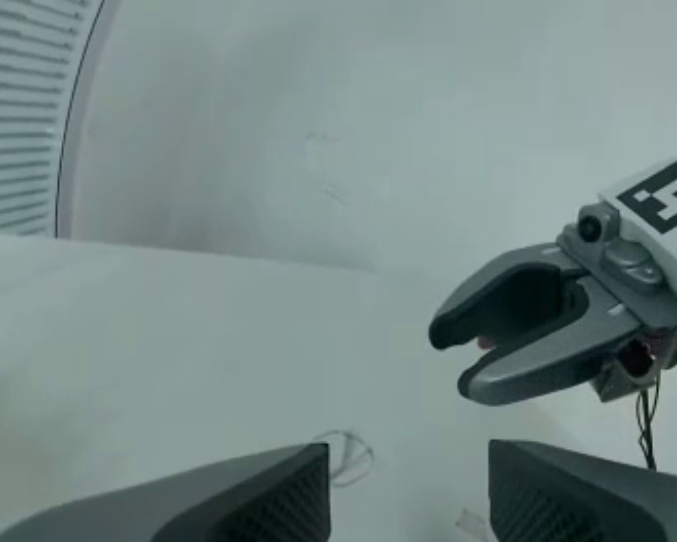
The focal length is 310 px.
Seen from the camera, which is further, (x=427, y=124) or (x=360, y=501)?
(x=427, y=124)

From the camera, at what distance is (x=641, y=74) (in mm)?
385

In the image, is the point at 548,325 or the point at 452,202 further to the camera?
the point at 452,202

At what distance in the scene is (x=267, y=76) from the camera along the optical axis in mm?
635

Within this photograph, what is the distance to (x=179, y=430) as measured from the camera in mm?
205

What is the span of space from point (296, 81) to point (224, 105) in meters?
0.182

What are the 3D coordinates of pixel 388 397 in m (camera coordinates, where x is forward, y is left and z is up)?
(0.301, -0.048, -0.131)

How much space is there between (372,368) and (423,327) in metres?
0.168

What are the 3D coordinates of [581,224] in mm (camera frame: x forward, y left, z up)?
(157, -153, 33)

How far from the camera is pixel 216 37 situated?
0.633 meters

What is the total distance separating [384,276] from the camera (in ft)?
2.112

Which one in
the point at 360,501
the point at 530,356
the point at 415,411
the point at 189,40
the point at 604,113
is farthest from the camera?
the point at 189,40

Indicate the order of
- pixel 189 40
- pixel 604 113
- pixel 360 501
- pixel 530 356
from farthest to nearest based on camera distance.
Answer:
pixel 189 40
pixel 604 113
pixel 360 501
pixel 530 356

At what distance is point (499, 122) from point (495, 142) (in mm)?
42

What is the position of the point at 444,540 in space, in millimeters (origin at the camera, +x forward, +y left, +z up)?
(167, -65, -195)

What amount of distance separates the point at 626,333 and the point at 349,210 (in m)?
0.579

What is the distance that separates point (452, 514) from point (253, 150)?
730 mm

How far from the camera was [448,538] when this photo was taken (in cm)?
16.9

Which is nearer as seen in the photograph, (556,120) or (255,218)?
(556,120)

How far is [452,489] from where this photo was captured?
8.30 inches

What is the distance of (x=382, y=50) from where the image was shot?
0.550 metres

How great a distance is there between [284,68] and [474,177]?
1.526 ft

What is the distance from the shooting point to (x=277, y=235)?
71.7 centimetres
